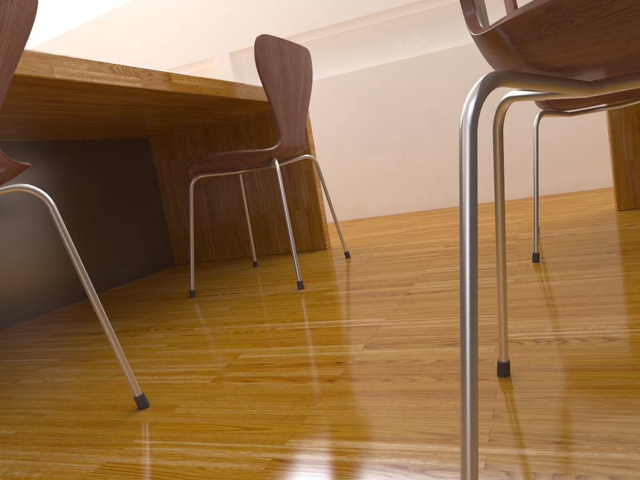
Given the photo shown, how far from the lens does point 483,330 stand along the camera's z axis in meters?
0.95

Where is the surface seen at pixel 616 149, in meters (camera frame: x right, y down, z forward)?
(1.01, -0.31, 1.88)

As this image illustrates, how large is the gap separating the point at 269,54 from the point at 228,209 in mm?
911

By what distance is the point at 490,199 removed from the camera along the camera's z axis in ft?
9.28

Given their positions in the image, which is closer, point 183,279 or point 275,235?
point 183,279

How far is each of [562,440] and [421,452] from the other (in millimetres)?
146

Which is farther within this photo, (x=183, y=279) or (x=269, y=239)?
(x=269, y=239)

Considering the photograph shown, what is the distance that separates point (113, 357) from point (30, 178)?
0.93 metres

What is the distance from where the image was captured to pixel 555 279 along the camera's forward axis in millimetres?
1193

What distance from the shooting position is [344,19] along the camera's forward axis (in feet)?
9.62

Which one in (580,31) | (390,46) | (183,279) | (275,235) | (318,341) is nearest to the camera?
(580,31)

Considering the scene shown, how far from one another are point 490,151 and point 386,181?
0.56 metres

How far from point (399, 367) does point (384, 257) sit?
96 cm

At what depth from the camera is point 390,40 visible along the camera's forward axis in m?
3.08

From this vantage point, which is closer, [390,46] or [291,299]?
[291,299]

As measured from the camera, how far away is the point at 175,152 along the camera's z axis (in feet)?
7.67

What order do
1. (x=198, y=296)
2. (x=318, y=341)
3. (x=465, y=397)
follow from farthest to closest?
1. (x=198, y=296)
2. (x=318, y=341)
3. (x=465, y=397)

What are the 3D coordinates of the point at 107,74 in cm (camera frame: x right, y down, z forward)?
(-44, -34, 115)

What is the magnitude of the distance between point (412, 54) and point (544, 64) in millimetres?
2822

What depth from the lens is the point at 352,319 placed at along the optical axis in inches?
45.2

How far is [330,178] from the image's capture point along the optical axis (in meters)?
3.12

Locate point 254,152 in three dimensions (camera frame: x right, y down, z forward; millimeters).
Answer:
(-183, -241, 1534)

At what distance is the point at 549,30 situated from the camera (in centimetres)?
34
